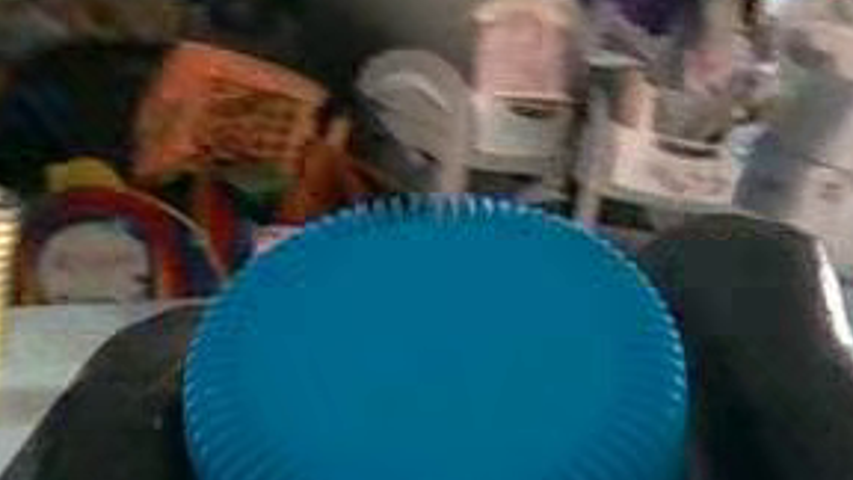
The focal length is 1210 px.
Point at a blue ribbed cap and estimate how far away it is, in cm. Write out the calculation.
Location: (442, 383)
Edges: (191, 447), (682, 447)
Apparent size = 682 - 191 = 491 px
True size ≈ 2.9 cm
Depth = focal length * true size / apparent size = 1210 * 2.9 / 491 = 7.1 cm
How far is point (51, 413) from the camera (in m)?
0.077
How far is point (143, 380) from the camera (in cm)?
7.6
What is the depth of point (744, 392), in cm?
7.0
